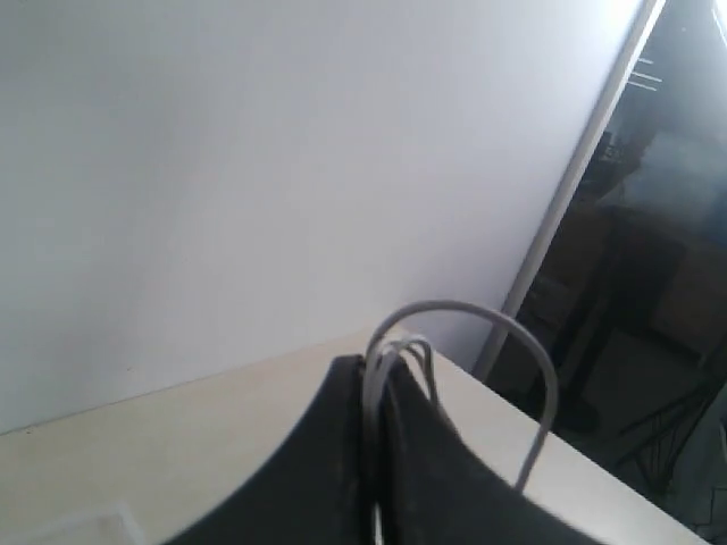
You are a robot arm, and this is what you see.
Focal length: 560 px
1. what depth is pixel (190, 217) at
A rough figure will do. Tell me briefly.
Roughly 0.61 m.
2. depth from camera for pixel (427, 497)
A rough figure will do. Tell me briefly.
Roughly 0.07 m.
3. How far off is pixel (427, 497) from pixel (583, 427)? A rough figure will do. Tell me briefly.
Best guess: 2.78 m.
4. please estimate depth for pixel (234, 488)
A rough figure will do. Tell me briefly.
0.59 m.
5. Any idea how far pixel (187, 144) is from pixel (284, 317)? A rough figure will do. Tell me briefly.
Around 0.33 m, point to point.
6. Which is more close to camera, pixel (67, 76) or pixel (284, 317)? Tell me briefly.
Pixel (67, 76), I think.
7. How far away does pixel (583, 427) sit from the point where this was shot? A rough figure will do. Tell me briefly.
Somewhere near 2.55 m.
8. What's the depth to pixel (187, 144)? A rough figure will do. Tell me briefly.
Depth: 0.57 m.
